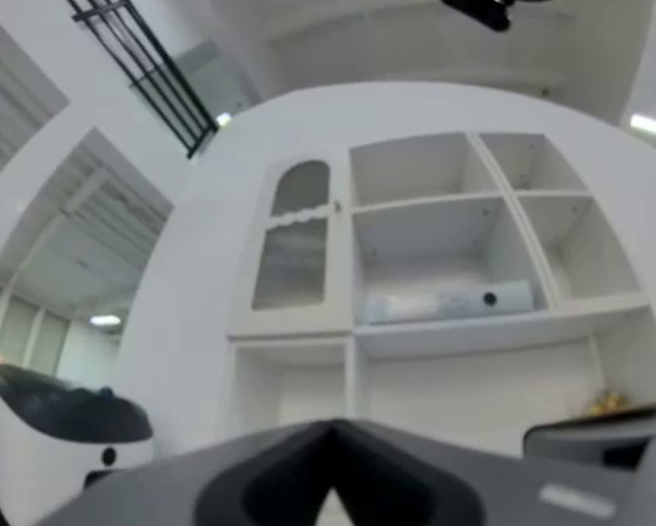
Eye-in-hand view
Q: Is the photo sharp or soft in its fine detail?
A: The photo is rather soft, with fine details looking blurred.
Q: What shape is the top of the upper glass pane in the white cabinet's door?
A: Rounded arch
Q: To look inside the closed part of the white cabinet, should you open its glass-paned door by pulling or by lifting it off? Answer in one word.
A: Pulling
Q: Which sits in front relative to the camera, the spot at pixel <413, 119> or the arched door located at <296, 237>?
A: arched door located at <296, 237>
